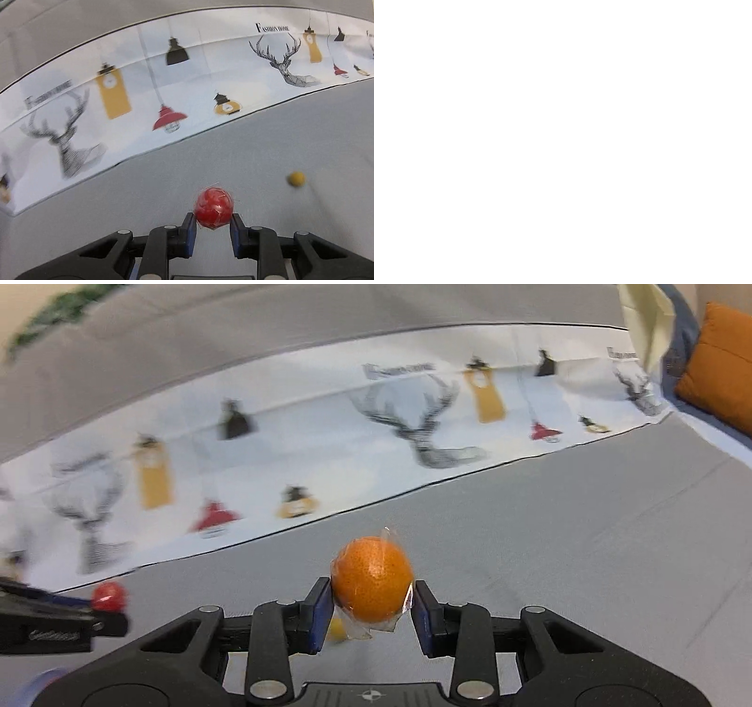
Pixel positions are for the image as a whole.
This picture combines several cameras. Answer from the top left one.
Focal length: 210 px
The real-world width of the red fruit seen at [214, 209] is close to 2.8 centimeters.
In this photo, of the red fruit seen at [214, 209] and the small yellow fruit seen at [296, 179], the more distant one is the small yellow fruit.
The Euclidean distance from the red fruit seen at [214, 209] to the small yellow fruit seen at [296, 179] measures 23.8 centimeters.
